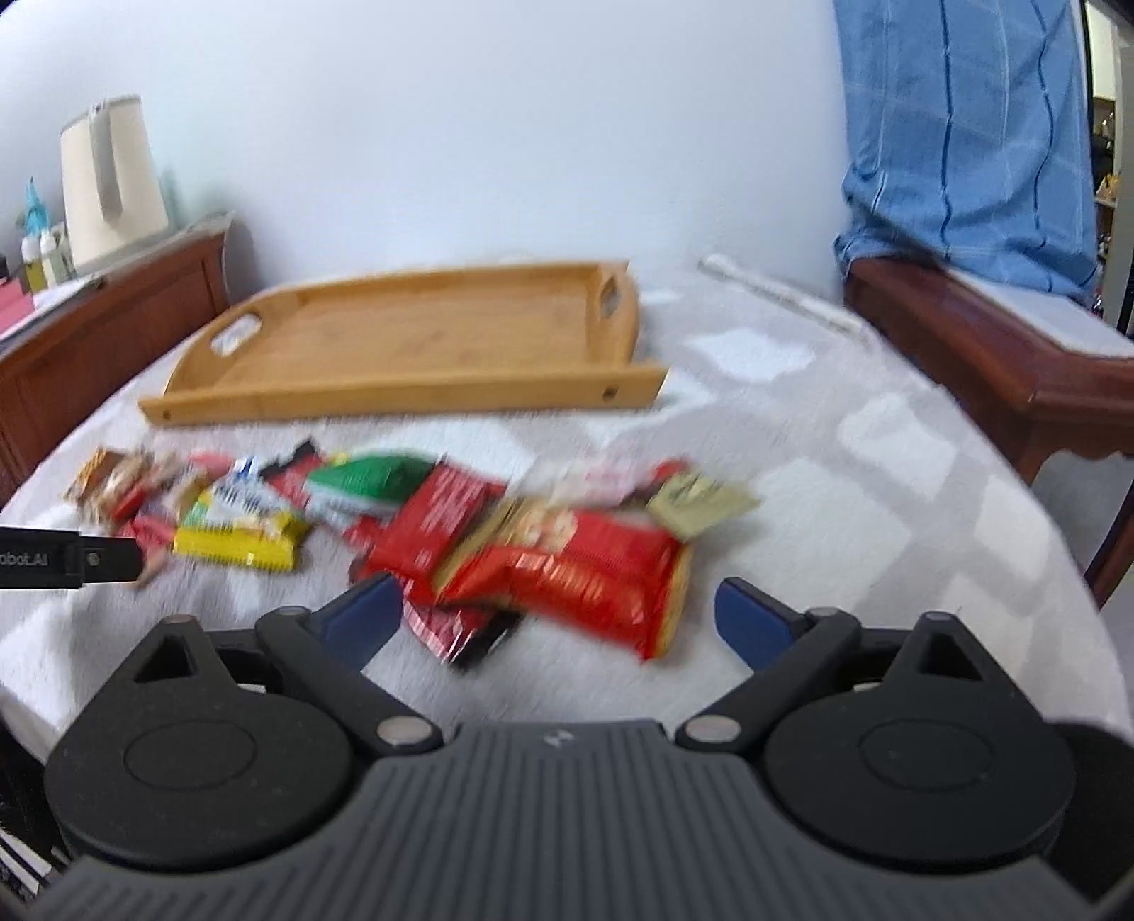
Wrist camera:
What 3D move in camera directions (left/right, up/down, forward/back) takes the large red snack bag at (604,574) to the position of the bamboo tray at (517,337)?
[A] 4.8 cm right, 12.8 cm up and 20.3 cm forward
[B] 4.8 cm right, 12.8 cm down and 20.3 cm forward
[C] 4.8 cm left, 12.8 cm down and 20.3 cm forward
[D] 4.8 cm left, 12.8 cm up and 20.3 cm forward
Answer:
D
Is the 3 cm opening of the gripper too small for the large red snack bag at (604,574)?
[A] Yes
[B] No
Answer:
A
